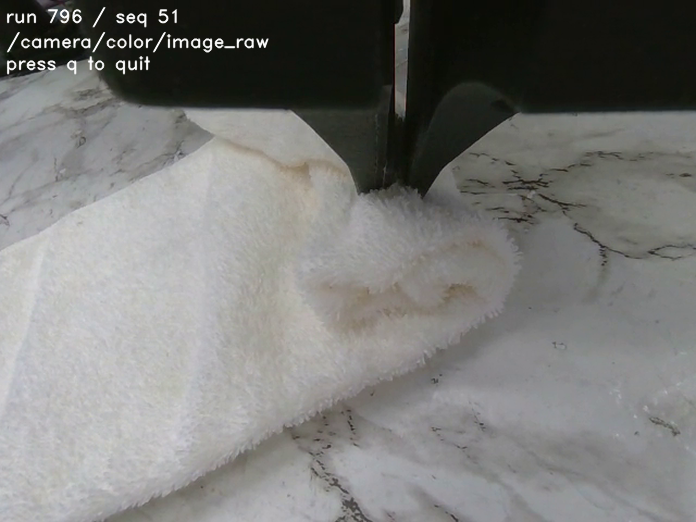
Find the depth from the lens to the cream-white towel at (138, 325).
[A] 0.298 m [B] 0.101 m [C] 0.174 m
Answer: C
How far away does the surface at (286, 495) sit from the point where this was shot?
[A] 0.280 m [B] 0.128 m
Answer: B
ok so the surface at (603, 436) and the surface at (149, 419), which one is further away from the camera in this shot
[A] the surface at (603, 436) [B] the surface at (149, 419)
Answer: B
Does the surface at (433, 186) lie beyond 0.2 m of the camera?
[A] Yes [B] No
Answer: B
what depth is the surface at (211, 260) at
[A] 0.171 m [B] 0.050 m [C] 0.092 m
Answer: A
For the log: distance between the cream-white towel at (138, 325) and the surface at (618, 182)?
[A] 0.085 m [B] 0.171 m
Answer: B
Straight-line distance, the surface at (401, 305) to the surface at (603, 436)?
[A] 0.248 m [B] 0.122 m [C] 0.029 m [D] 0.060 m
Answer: D
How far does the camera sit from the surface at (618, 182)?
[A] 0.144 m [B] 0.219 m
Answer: A
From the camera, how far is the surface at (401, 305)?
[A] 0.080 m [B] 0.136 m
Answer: B
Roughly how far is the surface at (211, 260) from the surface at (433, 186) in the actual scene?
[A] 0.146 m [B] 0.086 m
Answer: B
